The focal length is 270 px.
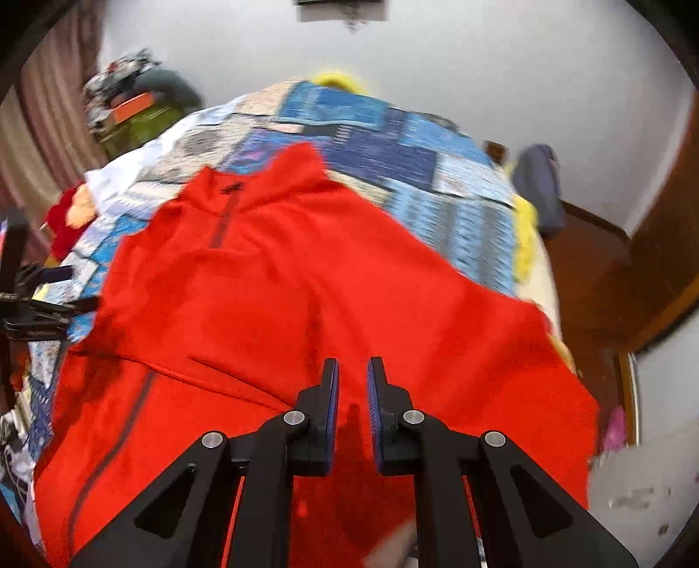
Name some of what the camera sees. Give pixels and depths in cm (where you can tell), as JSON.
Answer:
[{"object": "wooden door", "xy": [664, 245]}, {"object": "fleece", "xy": [306, 306], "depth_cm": 23.2}]

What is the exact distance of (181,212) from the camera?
12.67 inches

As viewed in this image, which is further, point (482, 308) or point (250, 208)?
point (250, 208)

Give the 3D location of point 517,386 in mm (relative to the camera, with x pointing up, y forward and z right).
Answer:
(-73, 176, 131)

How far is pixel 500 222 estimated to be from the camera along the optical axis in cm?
31.3

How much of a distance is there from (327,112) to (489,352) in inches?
23.78

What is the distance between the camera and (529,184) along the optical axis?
41.04 inches

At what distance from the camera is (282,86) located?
0.537m

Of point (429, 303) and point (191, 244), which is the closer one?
point (429, 303)

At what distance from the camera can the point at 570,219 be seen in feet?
4.076

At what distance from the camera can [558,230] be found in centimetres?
106.7

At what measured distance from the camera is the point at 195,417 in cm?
17.0

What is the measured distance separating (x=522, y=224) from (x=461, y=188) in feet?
0.354

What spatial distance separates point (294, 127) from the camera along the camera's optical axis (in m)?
0.520

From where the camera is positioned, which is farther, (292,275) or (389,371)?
(292,275)

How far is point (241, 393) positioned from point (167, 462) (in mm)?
91

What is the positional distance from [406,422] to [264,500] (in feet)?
0.147

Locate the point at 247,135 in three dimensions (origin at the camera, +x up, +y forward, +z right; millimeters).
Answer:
(365, 502, -240)
